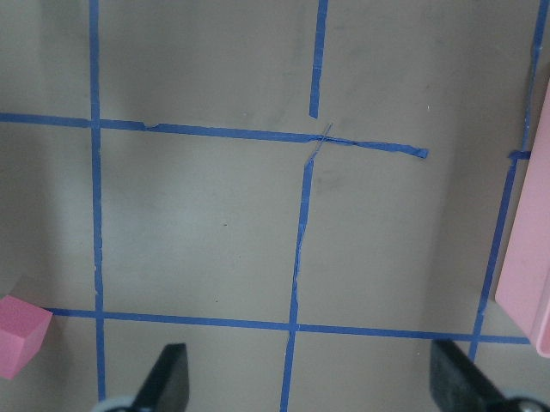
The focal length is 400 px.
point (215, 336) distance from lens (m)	0.507
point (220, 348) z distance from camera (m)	0.510
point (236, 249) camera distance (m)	0.480
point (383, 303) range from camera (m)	0.498
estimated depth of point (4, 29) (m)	0.422
